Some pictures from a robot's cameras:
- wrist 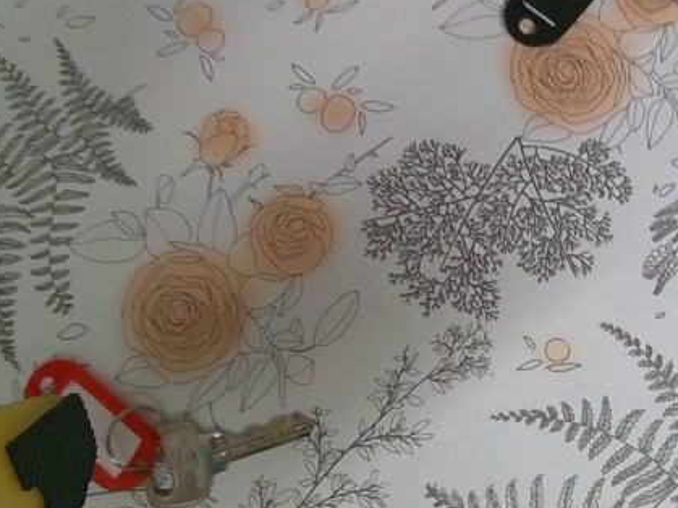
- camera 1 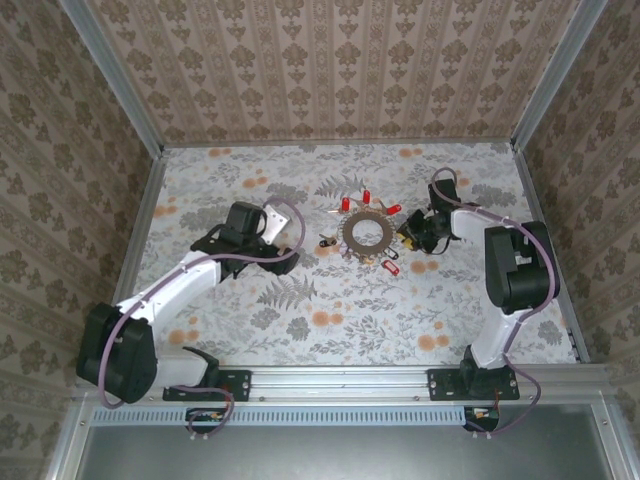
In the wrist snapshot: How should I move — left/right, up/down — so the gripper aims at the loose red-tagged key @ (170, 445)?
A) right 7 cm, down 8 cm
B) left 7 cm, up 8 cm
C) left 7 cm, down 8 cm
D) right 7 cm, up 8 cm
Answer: C
